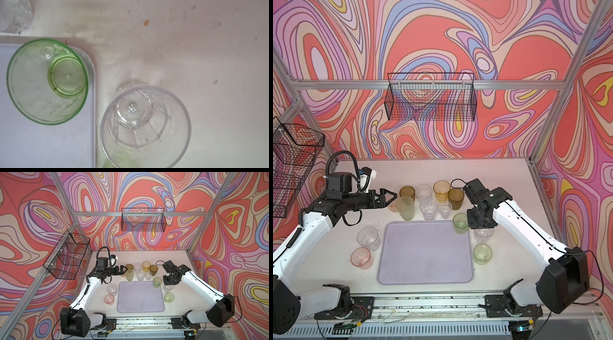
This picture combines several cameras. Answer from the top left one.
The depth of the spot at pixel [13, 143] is 206 millimetres.
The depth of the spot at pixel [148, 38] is 222 millimetres.
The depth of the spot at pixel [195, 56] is 235 millimetres.
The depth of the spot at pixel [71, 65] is 202 millimetres.
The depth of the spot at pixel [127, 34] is 217 millimetres.
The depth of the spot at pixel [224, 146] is 262 millimetres.
